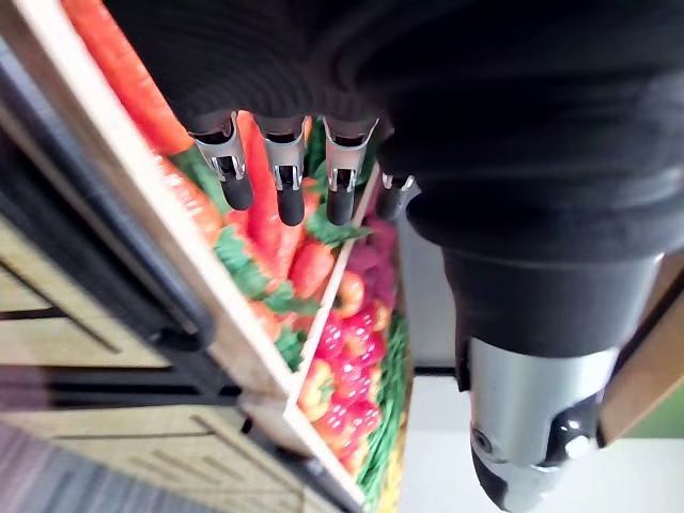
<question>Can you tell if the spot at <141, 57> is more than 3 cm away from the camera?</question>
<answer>Yes.</answer>
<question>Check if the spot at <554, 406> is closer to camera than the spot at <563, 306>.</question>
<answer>No.</answer>
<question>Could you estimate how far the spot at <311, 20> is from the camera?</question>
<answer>5.4 cm.</answer>
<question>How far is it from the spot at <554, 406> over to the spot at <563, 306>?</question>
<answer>5.0 cm.</answer>
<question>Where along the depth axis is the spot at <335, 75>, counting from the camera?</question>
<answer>6.4 cm.</answer>
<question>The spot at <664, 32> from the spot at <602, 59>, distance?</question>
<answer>0.7 cm.</answer>
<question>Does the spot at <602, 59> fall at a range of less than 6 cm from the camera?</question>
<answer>Yes.</answer>
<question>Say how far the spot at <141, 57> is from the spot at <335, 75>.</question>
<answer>4.3 cm.</answer>
